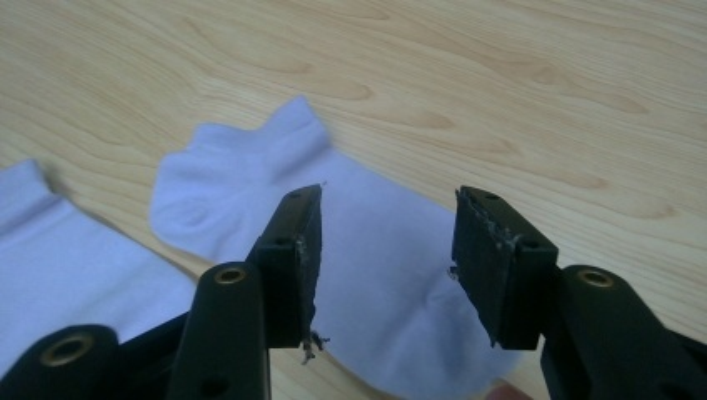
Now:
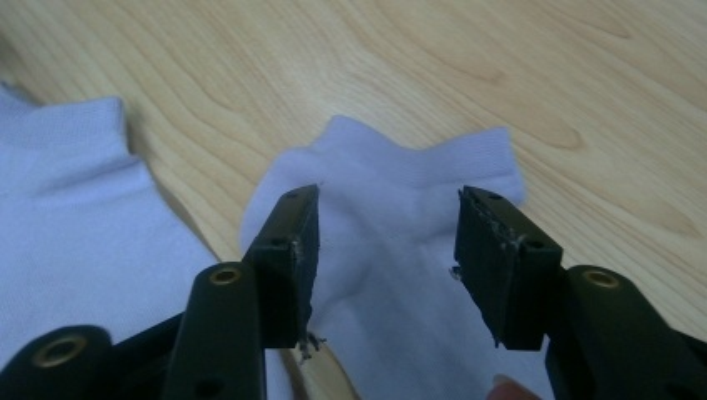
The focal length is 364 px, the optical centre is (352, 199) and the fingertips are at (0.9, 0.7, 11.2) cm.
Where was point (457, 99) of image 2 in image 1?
[281, 89]
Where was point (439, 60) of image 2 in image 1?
[264, 69]
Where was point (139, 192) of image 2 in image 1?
[67, 217]
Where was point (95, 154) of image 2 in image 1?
[25, 200]
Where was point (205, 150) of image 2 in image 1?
[111, 177]
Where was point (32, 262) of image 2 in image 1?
out of view
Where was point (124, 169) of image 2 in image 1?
[52, 206]
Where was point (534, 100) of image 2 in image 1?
[334, 75]
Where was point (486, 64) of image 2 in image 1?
[296, 61]
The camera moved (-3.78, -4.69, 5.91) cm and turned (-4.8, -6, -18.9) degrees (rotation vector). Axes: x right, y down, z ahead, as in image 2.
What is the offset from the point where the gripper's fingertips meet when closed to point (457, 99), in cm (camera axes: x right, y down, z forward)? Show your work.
Same point in image 1: (281, 89)
Lens distortion: small
With the camera's turn undone = (281, 89) rotated by (4.8, 6, 18.9) degrees = (363, 45)
Parallax in x = 363 - 457 = -94 px
Pixels from centre = 363 - 352 = 11 px
Depth = (focal length · move right - pixels from centre · move ahead) / parallax = (364 · (-3.78) - 11 · 5.91) / (-94) = (-1375.92 - 65.01) / (-94) = -1440.93 / (-94) = 15.3 cm
Right of the camera = (x - centre x) · depth / focal length = (457 - 352) · 15.3 / 364 = 4.4 cm
Down from the camera = (y - centre y) · depth / focal length = (99 - 199) · 15.3 / 364 = -4.2 cm
Offset = (right, down, depth) - fingertips = (4.4, -4.2, 15.3) - (0.9, 0.7, 11.2) = (3.5, -4.9, 4.1) cm
Between the fingers? no
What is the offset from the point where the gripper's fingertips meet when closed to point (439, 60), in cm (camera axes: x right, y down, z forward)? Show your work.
Same point in image 1: (264, 69)
Lens distortion: small
With the camera's turn undone = (264, 69) rotated by (4.8, 6, 18.9) degrees = (353, 20)
Parallax in x = 353 - 439 = -86 px
Pixels from centre = 353 - 352 = 1 px
Depth = (focal length · move right - pixels from centre · move ahead) / parallax = (364 · (-3.78) - 1 · 5.91) / (-86) = (-1375.92 - 5.91) / (-86) = -1381.83 / (-86) = 16.1 cm
Right of the camera = (x - centre x) · depth / focal length = (439 - 352) · 16.1 / 364 = 3.8 cm
Down from the camera = (y - centre y) · depth / focal length = (60 - 199) · 16.1 / 364 = -6.1 cm
Offset = (right, down, depth) - fingertips = (3.8, -6.1, 16.1) - (0.9, 0.7, 11.2) = (2.9, -6.8, 4.9) cm
Between the fingers? no
